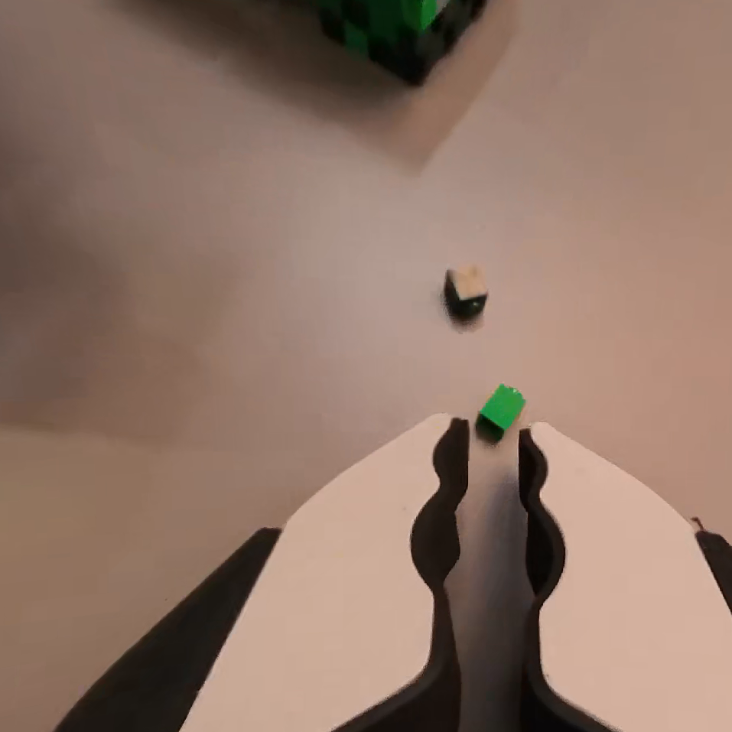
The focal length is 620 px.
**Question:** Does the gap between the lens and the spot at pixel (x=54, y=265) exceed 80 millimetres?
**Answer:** Yes.

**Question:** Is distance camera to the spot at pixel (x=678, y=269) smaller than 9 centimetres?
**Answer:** No.

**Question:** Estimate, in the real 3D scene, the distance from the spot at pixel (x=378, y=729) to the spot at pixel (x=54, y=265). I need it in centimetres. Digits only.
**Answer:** 14.8

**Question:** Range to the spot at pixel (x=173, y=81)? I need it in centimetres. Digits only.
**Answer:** 20.1

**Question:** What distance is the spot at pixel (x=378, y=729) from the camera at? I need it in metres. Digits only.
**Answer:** 0.062

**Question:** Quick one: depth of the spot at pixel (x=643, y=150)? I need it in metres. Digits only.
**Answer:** 0.192

